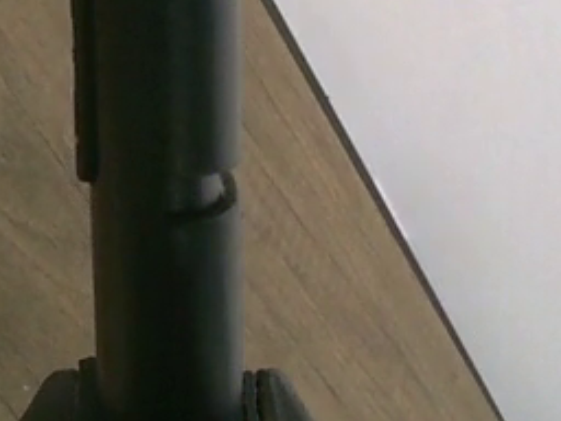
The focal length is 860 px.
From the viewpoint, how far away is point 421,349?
0.497 m

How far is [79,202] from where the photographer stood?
287 millimetres

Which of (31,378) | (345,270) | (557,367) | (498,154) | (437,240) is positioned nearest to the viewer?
(31,378)

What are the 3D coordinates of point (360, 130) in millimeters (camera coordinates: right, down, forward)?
(46, -48, 507)

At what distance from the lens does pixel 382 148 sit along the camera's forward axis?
1.679ft

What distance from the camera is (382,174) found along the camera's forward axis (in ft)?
1.723

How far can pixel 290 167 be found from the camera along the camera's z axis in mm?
410

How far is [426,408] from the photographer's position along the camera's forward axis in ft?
1.598

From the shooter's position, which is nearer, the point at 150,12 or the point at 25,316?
the point at 150,12

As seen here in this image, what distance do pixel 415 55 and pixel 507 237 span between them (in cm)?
13.5

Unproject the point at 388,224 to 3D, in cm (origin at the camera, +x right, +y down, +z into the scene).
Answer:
(6.5, 0.7, 53.5)

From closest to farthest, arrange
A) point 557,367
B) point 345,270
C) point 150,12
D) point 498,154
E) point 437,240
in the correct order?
point 150,12 → point 345,270 → point 498,154 → point 437,240 → point 557,367

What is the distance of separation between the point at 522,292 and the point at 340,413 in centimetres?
19.7

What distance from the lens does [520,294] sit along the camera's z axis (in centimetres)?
55.9

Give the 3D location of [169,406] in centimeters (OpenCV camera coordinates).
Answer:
(-0.9, 1.6, 7.3)

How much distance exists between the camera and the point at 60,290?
0.273 metres

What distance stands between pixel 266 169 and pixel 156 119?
32.7 cm

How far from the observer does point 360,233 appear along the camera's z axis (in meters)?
0.461

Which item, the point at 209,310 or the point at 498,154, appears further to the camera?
the point at 498,154

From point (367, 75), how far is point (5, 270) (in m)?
0.277

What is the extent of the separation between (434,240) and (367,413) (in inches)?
6.00

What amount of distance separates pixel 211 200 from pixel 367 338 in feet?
1.261
